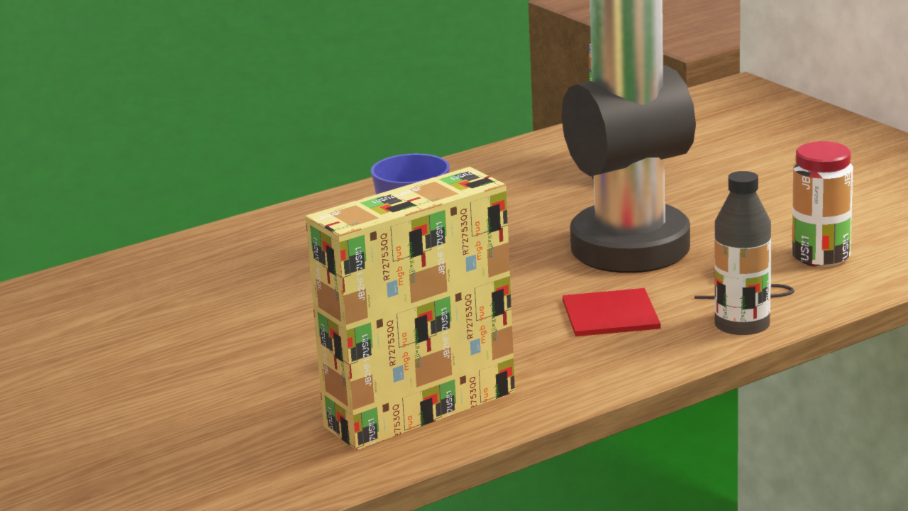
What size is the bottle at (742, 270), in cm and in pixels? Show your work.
Actual span ≈ 16.9 cm
Edges: (742, 171), (742, 334)
Span in the image = 334 − 171 = 163 px
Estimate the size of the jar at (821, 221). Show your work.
Actual span ≈ 13.6 cm
Edges: (820, 267), (823, 141)
Span in the image = √((823 − 820)² + (267 − 141)²) = 126 px
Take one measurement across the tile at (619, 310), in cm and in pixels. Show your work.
Actual span ≈ 9.0 cm
Edges: (568, 315), (653, 308)
Span in the image = √((653 − 568)² + (315 − 308)²) = 85 px
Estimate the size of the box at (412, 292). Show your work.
Actual span ≈ 22.9 cm
Edges: (404, 187), (424, 424)
Span in the image = √((424 − 404)² + (424 − 187)²) = 238 px
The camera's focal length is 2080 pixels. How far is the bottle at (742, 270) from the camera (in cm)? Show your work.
Depth = focal length × actual span / span in the image = 2080 × 16.9 / 163 = 215.7 cm
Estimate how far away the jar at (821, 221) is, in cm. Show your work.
Depth = focal length × actual span / span in the image = 2080 × 13.6 / 126 = 224.5 cm
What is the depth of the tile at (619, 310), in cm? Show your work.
Depth = focal length × actual span / span in the image = 2080 × 9.0 / 85 = 220.2 cm
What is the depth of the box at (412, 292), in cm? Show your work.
Depth = focal length × actual span / span in the image = 2080 × 22.9 / 238 = 200.1 cm
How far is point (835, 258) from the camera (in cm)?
225.2
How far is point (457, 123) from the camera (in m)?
4.769
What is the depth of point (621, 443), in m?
3.365
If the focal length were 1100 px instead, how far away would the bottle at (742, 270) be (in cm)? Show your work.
Depth = focal length × actual span / span in the image = 1100 × 16.9 / 163 = 114.0 cm
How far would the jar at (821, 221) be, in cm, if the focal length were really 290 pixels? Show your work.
Depth = focal length × actual span / span in the image = 290 × 13.6 / 126 = 31.3 cm
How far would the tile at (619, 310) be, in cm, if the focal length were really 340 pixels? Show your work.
Depth = focal length × actual span / span in the image = 340 × 9.0 / 85 = 36.0 cm
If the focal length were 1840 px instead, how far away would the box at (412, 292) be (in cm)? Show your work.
Depth = focal length × actual span / span in the image = 1840 × 22.9 / 238 = 177.0 cm
